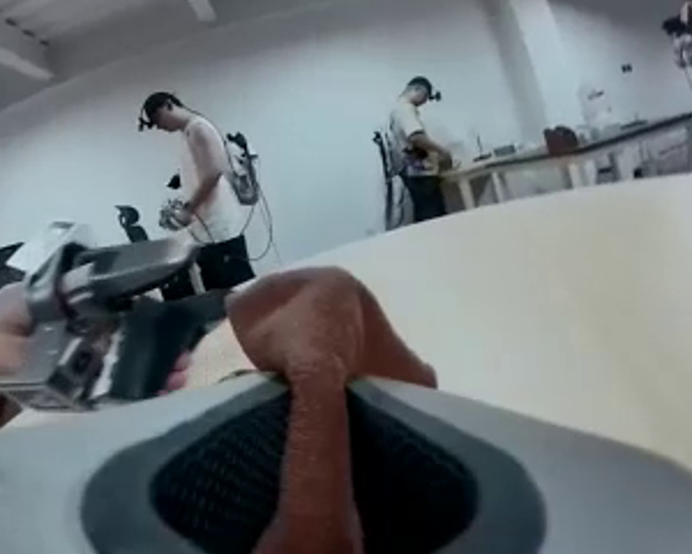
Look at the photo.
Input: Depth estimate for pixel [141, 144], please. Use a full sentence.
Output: Looking through the camera, pixel [141, 144] is about 2.839 m away.
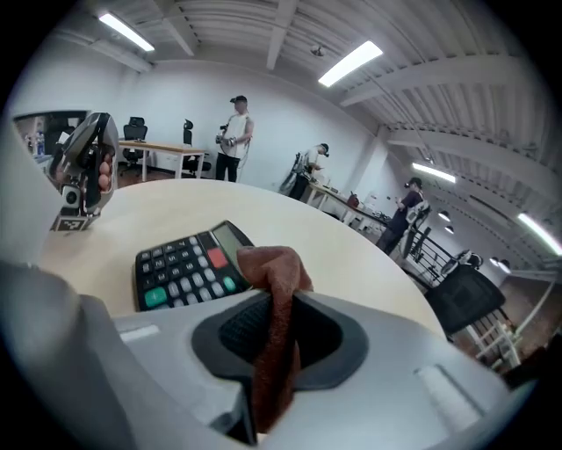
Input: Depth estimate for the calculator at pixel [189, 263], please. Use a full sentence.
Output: Looking through the camera, the calculator at pixel [189, 263] is about 0.134 m away.
